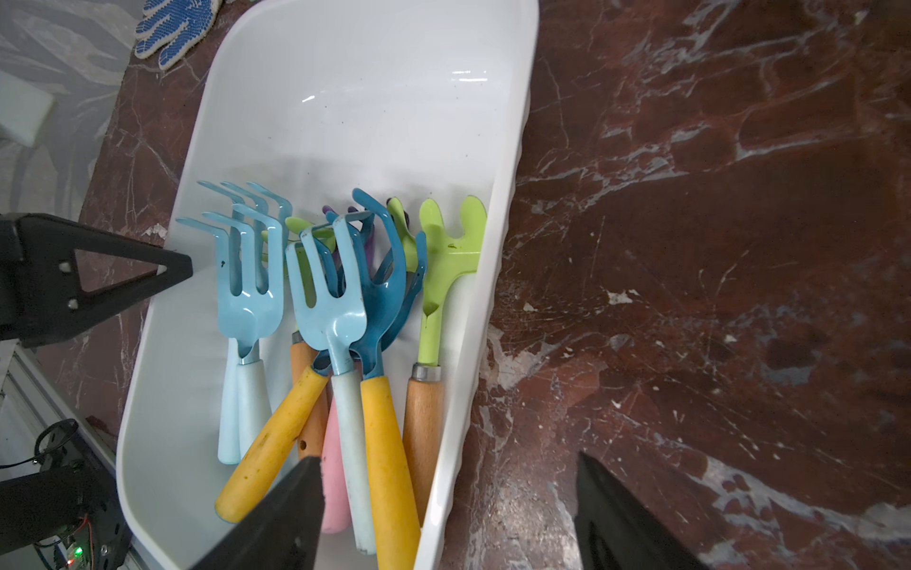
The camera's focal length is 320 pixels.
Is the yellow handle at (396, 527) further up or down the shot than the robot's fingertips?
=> The yellow handle at (396, 527) is further down in the shot.
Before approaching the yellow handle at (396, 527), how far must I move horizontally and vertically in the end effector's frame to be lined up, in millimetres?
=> Go 26 millimetres left and 89 millimetres down.
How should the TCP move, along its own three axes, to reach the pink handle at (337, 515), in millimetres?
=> Move the gripper 71 millimetres left, 127 millimetres down and 60 millimetres forward.
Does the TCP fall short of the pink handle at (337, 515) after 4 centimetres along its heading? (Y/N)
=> Y
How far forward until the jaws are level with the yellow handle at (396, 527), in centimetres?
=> Approximately 3.3 centimetres.
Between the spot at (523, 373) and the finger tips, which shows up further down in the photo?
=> In the photo, the finger tips appear further down.
